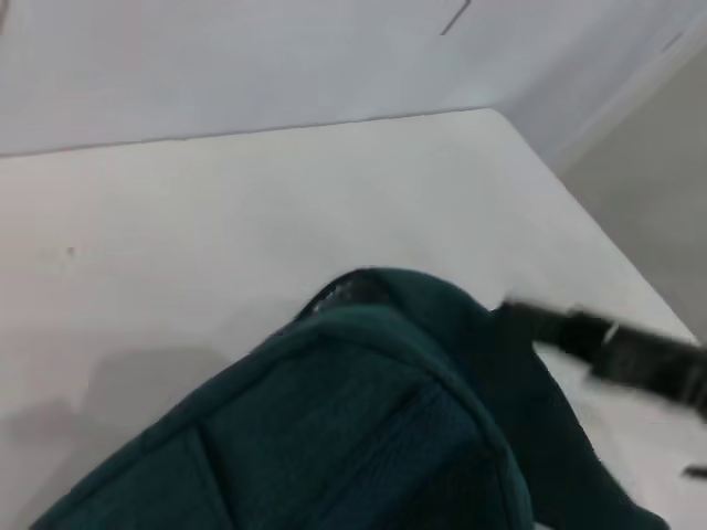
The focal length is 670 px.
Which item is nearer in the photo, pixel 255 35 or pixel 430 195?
pixel 255 35

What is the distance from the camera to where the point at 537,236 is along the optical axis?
716 mm

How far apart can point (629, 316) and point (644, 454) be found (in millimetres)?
183

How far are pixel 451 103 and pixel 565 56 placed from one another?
189 millimetres

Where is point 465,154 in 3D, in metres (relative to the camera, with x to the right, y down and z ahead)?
(0.129, -0.124, 0.728)

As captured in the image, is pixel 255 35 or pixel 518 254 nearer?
pixel 255 35

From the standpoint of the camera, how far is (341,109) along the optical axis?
0.59 meters

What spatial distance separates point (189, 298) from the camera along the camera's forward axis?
1.312 ft

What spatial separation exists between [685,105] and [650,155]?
0.12 metres

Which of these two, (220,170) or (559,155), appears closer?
(220,170)

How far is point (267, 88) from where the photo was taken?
0.48m

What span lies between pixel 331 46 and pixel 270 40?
65 mm

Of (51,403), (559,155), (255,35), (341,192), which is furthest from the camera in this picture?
(559,155)

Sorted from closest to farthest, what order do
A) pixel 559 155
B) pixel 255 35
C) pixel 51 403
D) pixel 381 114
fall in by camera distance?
pixel 51 403 < pixel 255 35 < pixel 381 114 < pixel 559 155

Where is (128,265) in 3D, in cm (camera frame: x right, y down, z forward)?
(-12.5, -0.1, 38.9)

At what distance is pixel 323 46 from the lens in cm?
47.6

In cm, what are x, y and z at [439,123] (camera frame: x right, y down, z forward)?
(10.0, -15.7, 72.9)

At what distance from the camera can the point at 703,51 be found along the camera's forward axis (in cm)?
131.7

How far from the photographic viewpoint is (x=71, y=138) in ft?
1.33

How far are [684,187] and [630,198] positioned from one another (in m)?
0.11

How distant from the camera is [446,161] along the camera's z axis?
69.4cm

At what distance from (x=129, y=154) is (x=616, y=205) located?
1.31 m

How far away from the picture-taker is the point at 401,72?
587 millimetres
